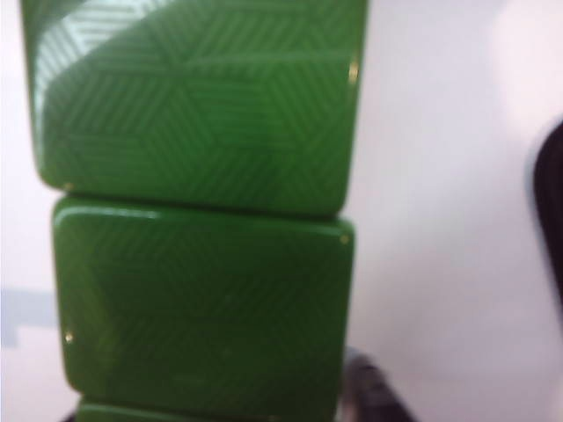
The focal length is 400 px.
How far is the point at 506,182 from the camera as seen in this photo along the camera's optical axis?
0.09 m

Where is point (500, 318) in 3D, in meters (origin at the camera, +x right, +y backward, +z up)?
(0.052, -0.099, -0.026)

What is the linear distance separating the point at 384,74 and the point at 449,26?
0.02 meters

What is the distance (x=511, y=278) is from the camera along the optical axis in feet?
0.32

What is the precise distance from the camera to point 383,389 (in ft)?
0.28

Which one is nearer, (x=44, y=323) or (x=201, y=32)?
(x=201, y=32)

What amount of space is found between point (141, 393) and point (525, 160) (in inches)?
3.54

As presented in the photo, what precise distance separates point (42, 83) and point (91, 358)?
40 millimetres

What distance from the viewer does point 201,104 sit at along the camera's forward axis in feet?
0.16

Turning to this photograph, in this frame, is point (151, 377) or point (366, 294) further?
point (366, 294)

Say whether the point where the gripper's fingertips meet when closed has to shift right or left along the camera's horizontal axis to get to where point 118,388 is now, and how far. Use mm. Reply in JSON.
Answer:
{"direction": "left", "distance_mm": 17}

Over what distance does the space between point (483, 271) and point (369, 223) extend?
30mm

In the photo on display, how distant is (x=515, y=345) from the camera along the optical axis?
10.1 centimetres

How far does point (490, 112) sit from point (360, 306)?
0.06 metres

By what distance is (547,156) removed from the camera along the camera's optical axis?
0.09 meters

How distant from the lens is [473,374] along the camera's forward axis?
10.4 centimetres

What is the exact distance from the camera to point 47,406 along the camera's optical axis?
12.1 cm

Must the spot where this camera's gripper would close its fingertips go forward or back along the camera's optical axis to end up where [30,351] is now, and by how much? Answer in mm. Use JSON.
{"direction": "forward", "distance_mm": 22}

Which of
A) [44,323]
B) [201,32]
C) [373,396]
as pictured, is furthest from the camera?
[44,323]

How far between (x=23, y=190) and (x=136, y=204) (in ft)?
0.23

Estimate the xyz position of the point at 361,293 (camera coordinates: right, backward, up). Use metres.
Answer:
(0.018, -0.102, -0.021)

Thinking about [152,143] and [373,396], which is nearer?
[152,143]

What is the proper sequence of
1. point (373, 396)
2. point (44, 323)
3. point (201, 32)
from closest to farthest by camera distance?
1. point (201, 32)
2. point (373, 396)
3. point (44, 323)

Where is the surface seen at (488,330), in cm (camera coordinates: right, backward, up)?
(5.0, -10.0, -3.0)

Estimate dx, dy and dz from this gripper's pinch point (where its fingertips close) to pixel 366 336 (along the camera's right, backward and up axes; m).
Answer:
(0.029, -0.010, 0.005)

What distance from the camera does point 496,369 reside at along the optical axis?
0.10m

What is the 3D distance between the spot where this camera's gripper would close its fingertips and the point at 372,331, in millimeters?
33
